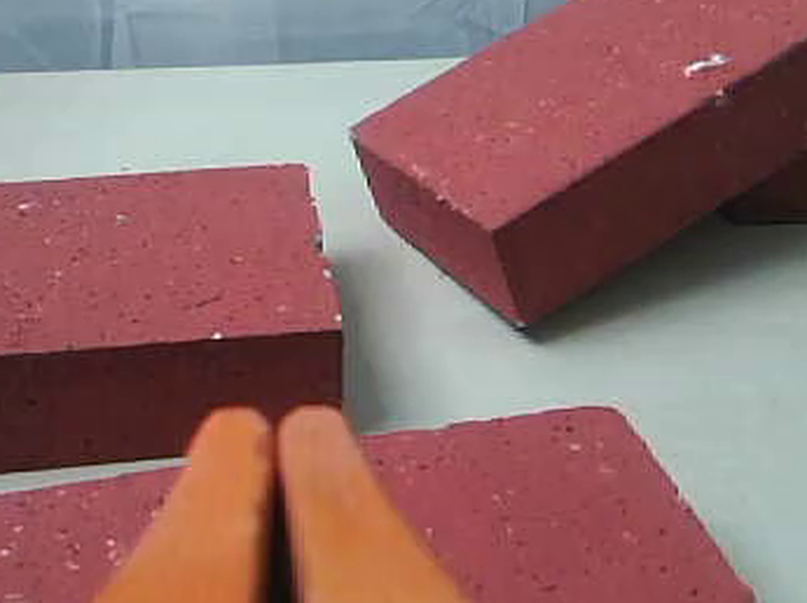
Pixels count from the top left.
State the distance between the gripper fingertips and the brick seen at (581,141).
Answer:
About 0.350 m.
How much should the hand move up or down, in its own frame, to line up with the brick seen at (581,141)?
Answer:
Down 0.064 m.
